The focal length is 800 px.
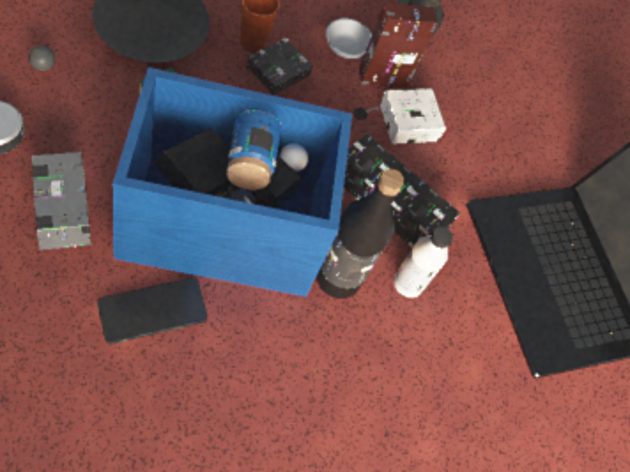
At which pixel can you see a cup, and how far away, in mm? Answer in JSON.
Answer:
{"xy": [255, 23], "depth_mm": 1389}

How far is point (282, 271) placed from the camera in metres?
1.19

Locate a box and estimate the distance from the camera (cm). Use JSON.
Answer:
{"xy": [197, 163], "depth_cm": 113.4}

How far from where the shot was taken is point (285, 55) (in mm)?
1444

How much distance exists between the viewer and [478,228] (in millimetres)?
1373

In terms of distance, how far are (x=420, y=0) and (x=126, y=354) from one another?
2.807 ft

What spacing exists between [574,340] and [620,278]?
15.3 cm

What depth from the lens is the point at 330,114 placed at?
1159 millimetres

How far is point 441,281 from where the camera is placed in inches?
52.05

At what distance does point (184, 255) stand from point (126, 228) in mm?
98

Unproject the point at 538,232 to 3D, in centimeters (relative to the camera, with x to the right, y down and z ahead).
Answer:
(39.1, -0.6, 139.4)

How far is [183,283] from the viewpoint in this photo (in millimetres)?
1218

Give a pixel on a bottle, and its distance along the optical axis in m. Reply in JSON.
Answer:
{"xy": [360, 239], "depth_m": 1.105}

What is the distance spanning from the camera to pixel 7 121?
4.118 feet

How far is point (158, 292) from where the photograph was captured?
120.3 cm

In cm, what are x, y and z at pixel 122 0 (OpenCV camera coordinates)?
(-35.2, -43.1, 145.0)

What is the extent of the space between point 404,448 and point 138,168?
561 mm
